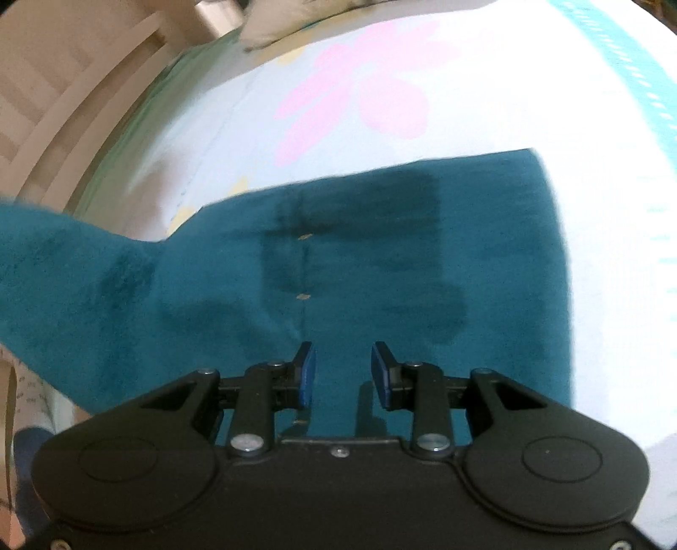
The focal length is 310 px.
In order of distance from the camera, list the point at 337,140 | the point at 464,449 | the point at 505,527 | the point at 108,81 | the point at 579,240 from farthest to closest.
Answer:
the point at 108,81 > the point at 337,140 > the point at 579,240 > the point at 464,449 > the point at 505,527

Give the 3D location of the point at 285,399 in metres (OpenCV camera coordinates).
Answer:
(-0.018, 0.034, 0.094)

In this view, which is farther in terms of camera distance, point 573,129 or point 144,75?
point 144,75

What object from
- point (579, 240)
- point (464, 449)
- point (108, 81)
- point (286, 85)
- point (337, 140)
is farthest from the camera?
point (108, 81)

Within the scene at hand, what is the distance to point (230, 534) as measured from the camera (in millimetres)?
35

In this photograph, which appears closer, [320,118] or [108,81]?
[320,118]

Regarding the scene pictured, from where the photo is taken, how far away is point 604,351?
13.1cm

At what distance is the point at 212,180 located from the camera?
13.69 inches

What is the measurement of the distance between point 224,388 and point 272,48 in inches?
26.37

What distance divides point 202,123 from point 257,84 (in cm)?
11.9

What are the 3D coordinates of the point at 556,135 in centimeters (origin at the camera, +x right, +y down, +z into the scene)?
(16.5, -11.9, 18.5)

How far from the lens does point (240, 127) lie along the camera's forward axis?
0.382 meters

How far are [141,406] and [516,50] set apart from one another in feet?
1.380

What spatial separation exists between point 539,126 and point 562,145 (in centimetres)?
2.7

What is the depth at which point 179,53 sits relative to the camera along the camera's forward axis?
0.816 meters

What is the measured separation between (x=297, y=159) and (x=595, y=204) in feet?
0.853

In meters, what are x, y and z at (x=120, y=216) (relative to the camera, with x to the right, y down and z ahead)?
(-0.401, -0.130, 0.463)

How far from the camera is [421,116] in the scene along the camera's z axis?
251mm

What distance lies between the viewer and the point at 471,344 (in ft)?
0.471

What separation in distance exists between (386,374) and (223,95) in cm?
59.1

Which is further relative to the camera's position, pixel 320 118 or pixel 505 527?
pixel 320 118

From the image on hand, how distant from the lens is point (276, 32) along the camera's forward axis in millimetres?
487

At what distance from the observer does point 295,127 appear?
0.319 metres
